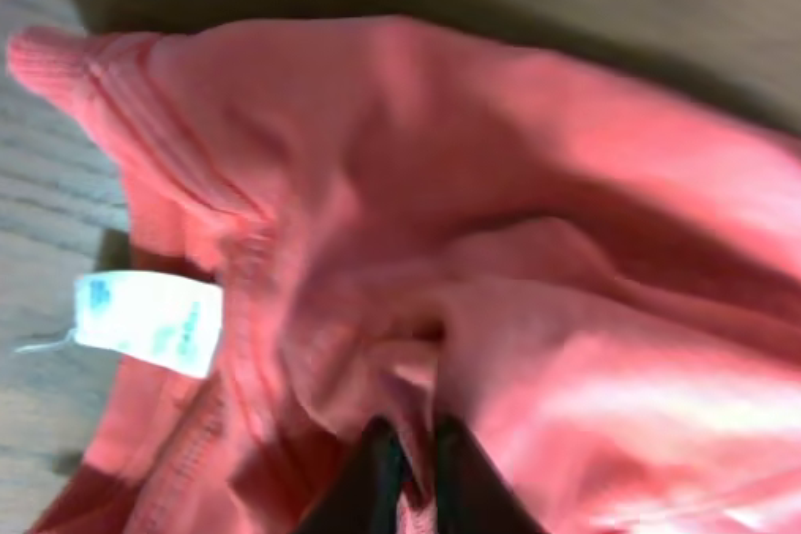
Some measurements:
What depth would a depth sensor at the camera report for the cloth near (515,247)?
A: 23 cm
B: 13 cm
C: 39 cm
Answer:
B: 13 cm
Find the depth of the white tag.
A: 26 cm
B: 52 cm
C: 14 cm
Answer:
C: 14 cm
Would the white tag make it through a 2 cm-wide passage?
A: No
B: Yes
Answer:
A: No
